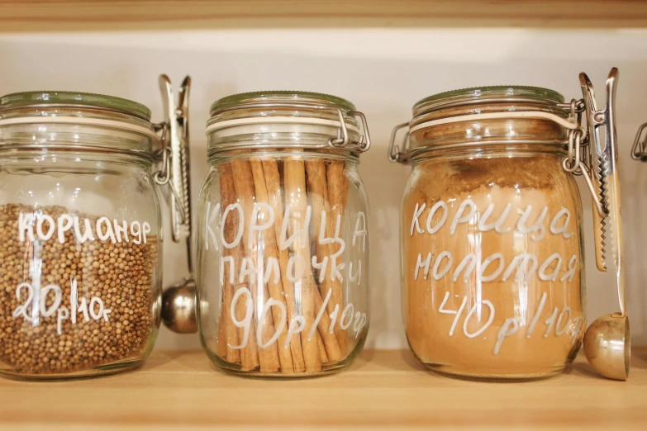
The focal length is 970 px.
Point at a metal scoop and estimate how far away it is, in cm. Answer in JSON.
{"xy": [606, 189], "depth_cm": 54.4}
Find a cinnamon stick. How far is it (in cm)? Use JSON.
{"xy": [252, 253], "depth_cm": 53.9}
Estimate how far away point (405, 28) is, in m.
0.66
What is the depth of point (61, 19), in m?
0.66
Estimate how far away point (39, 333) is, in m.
0.53
